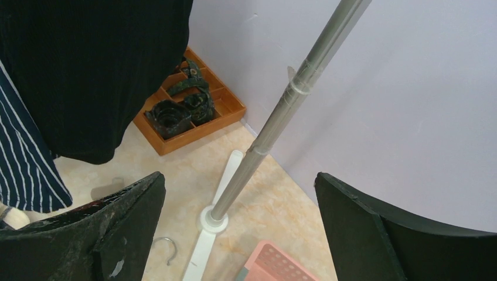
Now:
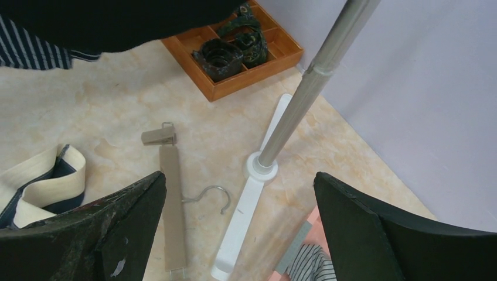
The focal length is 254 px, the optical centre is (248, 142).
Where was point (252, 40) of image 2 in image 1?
[200, 101]
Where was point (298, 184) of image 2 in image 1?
[240, 231]
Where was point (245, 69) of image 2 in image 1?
[193, 126]
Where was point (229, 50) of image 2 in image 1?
[179, 109]
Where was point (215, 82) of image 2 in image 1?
[165, 140]
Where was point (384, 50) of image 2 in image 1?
[308, 114]
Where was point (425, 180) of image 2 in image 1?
hidden
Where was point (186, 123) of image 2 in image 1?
[136, 177]
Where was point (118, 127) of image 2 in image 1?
[66, 183]
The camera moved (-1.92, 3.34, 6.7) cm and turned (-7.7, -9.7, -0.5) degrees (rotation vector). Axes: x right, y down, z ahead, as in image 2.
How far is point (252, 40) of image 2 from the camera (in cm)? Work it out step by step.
Same point in image 1: (200, 101)
Lens distortion: small
Without the rotation = (200, 101) rotated by (7.7, 9.7, 0.5) degrees = (243, 66)
Disparity in y = 66 − 40 = 26 px
Pixels from centre = 66 − 142 = -76 px
Depth = (focal length × move down − pixels from centre × move ahead) ÷ disparity = (254 × 3.34 − (-76) × 6.7) ÷ 26 = (848.36 − (-509.2)) ÷ 26 = 1357.56 ÷ 26 = 52.2 cm
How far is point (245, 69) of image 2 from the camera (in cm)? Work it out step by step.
Same point in image 1: (193, 126)
Lens distortion: small
Without the rotation = (193, 126) rotated by (7.7, 9.7, 0.5) degrees = (237, 92)
Disparity in y = 92 − 69 = 23 px
Pixels from centre = 92 − 142 = -50 px
Depth = (focal length × move down − pixels from centre × move ahead) ÷ disparity = (254 × 3.34 − (-50) × 6.7) ÷ 23 = (848.36 − (-335)) ÷ 23 = 1183.36 ÷ 23 = 51.5 cm
